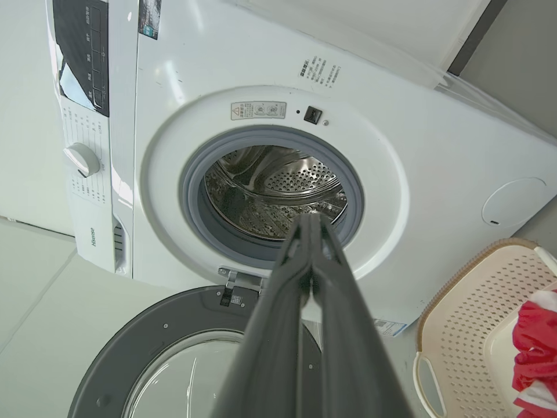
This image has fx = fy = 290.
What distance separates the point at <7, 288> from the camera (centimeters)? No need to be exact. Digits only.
125
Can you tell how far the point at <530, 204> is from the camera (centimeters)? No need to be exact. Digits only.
47
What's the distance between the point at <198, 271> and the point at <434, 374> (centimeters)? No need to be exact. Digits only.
52
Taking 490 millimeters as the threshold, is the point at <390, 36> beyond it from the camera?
Yes
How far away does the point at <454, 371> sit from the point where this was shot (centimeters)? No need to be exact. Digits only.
50
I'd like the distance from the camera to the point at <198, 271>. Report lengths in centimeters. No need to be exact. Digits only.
67
